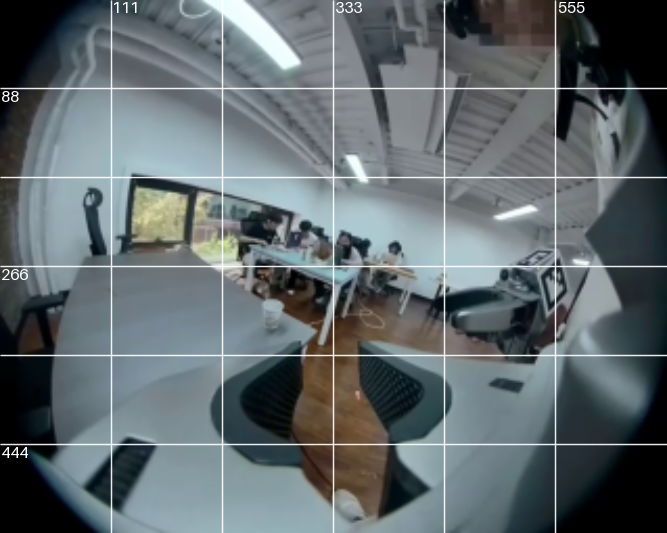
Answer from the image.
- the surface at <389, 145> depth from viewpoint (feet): 8.5
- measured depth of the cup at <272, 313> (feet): 1.7
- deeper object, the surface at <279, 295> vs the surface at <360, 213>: surface at <360, 213>
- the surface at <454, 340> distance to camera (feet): 7.2
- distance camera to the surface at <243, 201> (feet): 8.5
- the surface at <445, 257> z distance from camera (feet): 12.7
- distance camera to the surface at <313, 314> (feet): 6.8
